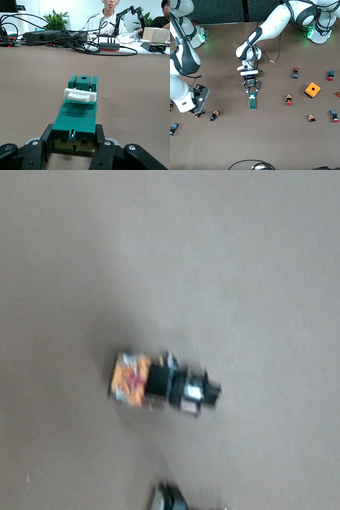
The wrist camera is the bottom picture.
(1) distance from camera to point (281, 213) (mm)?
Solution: approximately 383 mm
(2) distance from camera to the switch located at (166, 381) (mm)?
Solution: approximately 355 mm
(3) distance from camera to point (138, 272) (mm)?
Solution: approximately 379 mm
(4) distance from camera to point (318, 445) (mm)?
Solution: approximately 395 mm
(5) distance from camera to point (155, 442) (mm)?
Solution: approximately 387 mm
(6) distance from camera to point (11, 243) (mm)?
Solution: approximately 372 mm
